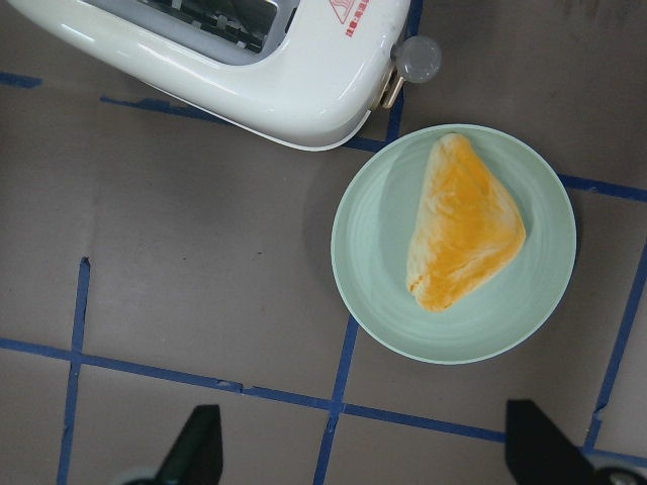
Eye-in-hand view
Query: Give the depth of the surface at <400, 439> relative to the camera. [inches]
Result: Depth: 17.1 in.
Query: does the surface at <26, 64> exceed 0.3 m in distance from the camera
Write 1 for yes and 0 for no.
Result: 1
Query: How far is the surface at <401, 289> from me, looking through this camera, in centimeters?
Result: I'd estimate 41.0 cm.
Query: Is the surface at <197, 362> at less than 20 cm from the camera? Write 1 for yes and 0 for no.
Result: 0
